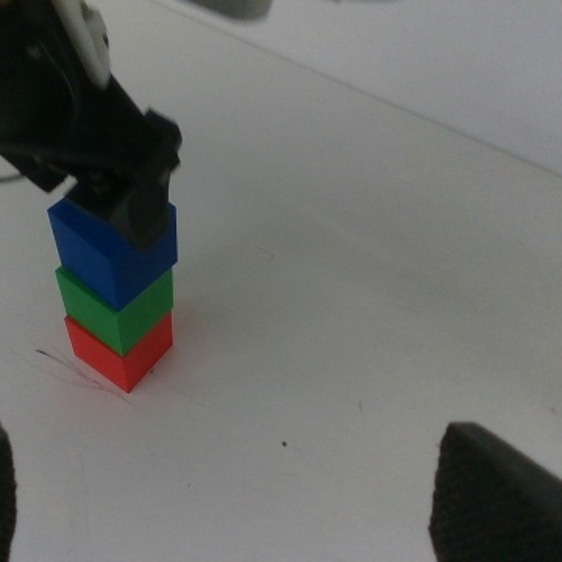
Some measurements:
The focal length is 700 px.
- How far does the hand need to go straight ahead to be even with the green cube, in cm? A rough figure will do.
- About 28 cm
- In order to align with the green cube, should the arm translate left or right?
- Left
